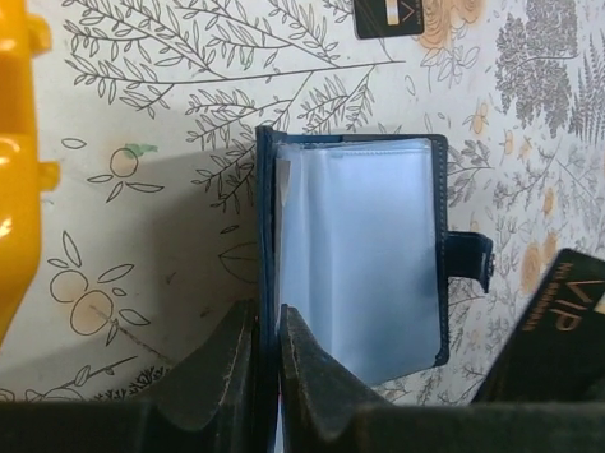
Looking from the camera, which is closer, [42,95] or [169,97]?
[42,95]

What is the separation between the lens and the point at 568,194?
1.409 ft

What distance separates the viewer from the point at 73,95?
125 mm

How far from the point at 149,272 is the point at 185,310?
0.73 inches

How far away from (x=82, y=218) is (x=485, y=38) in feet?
0.828

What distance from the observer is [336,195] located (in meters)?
0.186

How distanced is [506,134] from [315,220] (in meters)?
0.197

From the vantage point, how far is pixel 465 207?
29.1cm

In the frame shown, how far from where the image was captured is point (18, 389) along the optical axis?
118mm

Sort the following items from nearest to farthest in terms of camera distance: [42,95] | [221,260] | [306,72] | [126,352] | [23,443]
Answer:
[23,443] < [42,95] < [126,352] < [221,260] < [306,72]

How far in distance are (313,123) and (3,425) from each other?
0.171 meters

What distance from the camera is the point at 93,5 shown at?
12.8cm

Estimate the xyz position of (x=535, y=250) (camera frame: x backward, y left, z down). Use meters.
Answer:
(-0.384, -0.175, 0.019)

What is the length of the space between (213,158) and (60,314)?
66mm

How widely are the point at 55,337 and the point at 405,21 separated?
195 mm

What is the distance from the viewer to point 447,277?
22.0 cm

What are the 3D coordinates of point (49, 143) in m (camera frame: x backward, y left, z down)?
(-0.121, 0.063, -0.021)

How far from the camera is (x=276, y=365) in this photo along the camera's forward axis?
117 mm

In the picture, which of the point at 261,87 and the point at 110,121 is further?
the point at 261,87

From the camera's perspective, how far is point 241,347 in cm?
10.4

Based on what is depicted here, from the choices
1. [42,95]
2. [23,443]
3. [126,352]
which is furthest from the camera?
[126,352]

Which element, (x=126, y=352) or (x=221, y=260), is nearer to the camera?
(x=126, y=352)

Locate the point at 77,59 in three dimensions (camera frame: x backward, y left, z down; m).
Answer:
(-0.125, 0.057, -0.042)
